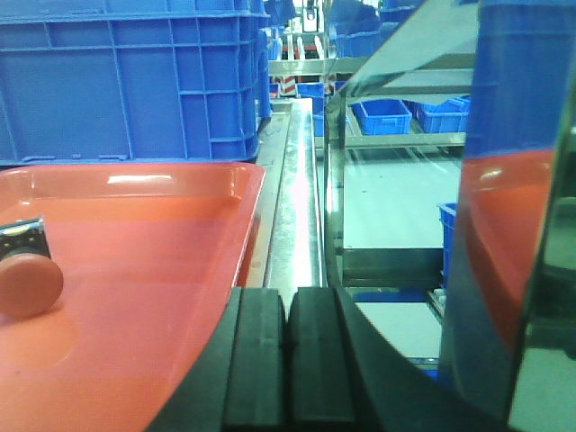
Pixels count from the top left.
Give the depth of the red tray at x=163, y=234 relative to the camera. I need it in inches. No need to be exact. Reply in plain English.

The z-distance from the camera to the red tray at x=163, y=234 is 14 in.

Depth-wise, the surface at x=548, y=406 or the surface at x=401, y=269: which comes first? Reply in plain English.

Of the surface at x=548, y=406 and the surface at x=401, y=269, the lower depth value goes to the surface at x=548, y=406.

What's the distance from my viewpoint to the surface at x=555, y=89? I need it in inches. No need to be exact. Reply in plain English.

The range from the camera to the surface at x=555, y=89 is 4 in.

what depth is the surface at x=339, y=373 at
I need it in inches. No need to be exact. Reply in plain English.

The distance from the camera to the surface at x=339, y=373 is 3 in.

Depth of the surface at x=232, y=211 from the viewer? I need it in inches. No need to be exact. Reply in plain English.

The surface at x=232, y=211 is at a depth of 15 in.

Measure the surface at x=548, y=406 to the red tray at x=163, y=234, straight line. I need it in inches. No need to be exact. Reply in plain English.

Measured in 3D, the distance from the surface at x=548, y=406 to the red tray at x=163, y=234 is 11 in.

